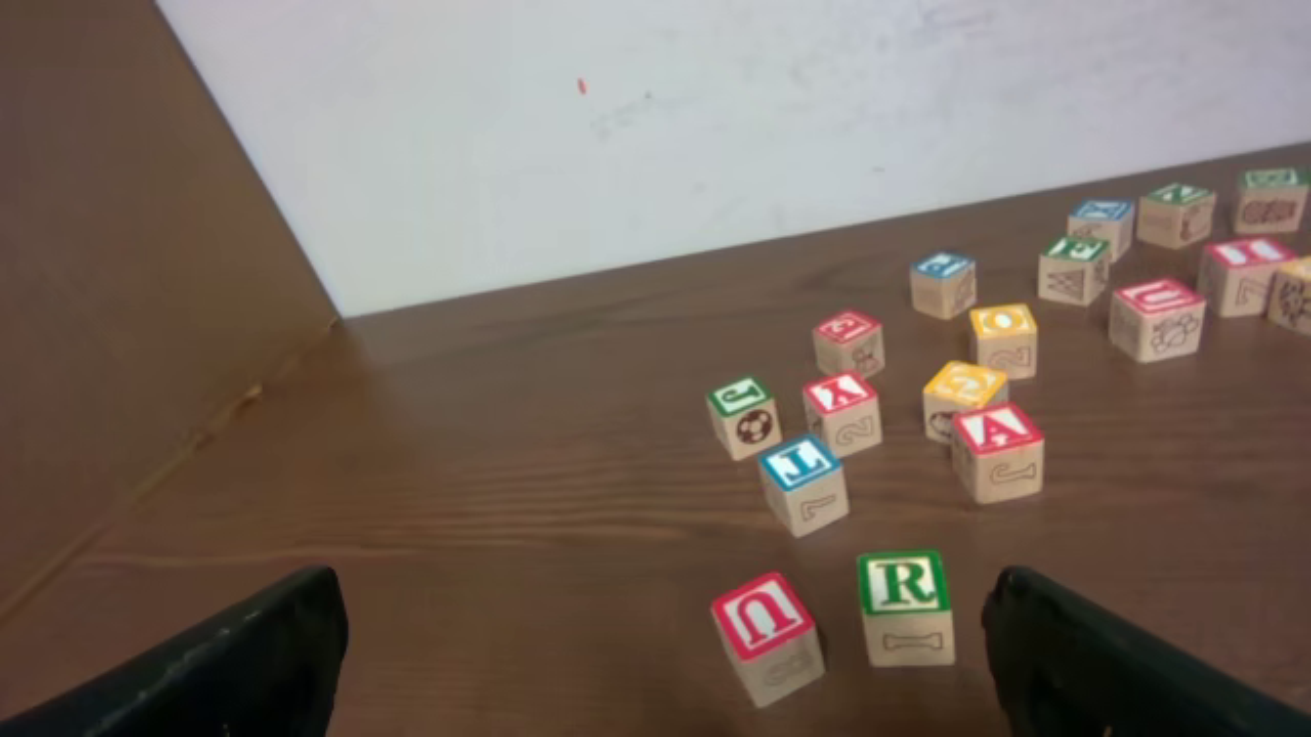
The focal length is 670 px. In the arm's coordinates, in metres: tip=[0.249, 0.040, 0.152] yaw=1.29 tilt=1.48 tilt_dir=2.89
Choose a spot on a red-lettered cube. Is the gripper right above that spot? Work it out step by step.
Red-lettered cube: at (1158, 308)
Spot straight below the gripper: below the picture
Error right in the picture ≈ 0.226 m
Error up in the picture ≈ 0.238 m
Picture right, in the arm's axes = (cos(yaw), sin(yaw)) = (cos(1.29), sin(1.29)) = (0.277, 0.961)
Picture up, in the arm's axes = (-sin(yaw), cos(yaw)) = (-0.961, 0.277)
Move = error right × picture right + error up × picture up = 0.226 × (0.277, 0.961) + 0.238 × (-0.961, 0.277) = (-0.166, 0.283) m
New position = tip + move = (0.249, 0.040) + (-0.166, 0.283) = (0.083, 0.323) m
Distance to move = √((-0.166)² + 0.283²) = 0.328 m
Lined up (within 0.02 m)? 0.328 ≥ 0.02, so no
